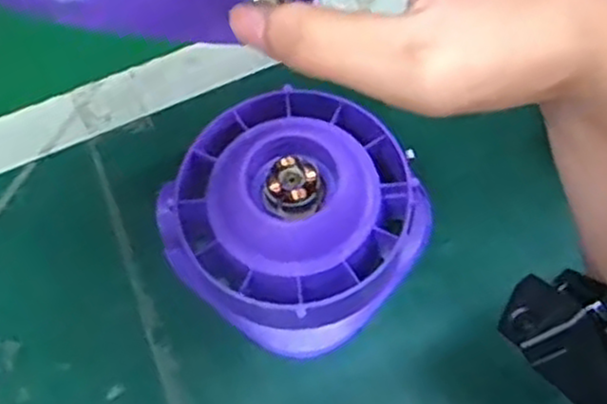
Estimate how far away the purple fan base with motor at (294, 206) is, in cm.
42.0
